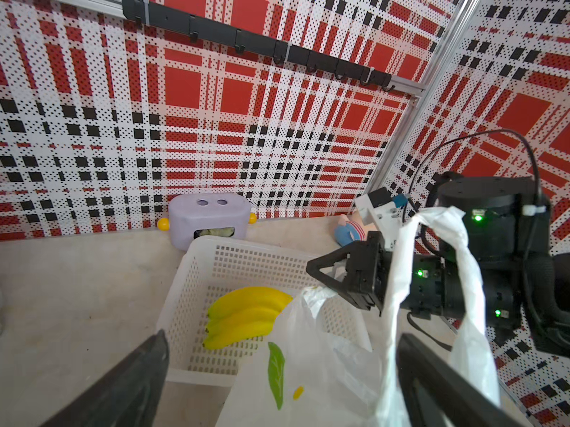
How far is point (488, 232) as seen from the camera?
0.194 metres

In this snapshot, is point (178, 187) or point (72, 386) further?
point (178, 187)

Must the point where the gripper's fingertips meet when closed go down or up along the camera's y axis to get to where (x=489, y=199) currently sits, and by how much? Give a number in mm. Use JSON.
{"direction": "up", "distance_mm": 60}

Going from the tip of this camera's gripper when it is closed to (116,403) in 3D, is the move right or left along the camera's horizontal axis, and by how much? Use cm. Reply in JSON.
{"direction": "left", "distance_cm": 4.7}

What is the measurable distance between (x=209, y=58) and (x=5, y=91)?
1.118ft

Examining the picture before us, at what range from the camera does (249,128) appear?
0.615m

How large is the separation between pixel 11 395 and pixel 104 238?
303 millimetres

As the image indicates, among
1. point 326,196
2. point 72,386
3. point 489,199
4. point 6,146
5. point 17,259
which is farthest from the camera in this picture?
point 326,196

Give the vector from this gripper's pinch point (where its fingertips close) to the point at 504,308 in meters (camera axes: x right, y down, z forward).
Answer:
(0.183, 0.024, 0.108)

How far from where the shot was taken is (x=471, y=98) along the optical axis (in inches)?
25.59

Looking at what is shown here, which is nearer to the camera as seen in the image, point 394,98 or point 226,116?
point 226,116

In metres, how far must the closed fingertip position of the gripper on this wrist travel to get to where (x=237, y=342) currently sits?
0.434

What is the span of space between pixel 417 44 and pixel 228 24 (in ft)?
1.682

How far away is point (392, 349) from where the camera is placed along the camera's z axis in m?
0.140

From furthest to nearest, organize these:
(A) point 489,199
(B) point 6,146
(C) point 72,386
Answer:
(B) point 6,146 → (C) point 72,386 → (A) point 489,199

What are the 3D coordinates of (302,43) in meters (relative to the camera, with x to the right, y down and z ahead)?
(0.038, -0.355, 0.532)

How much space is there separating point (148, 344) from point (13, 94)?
0.557 metres

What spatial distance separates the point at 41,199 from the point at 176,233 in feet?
0.931

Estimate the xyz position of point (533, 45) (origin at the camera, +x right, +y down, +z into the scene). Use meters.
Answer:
(0.552, -0.353, 0.545)

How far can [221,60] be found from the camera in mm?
490

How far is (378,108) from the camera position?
0.736 metres

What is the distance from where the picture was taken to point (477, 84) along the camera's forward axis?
63.9cm

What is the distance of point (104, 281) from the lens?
493 millimetres

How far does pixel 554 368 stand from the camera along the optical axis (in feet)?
1.789

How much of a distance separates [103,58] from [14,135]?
21.3 centimetres

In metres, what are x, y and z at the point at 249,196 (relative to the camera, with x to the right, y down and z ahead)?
(-0.115, -0.051, 0.760)

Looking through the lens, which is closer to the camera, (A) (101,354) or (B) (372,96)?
(A) (101,354)
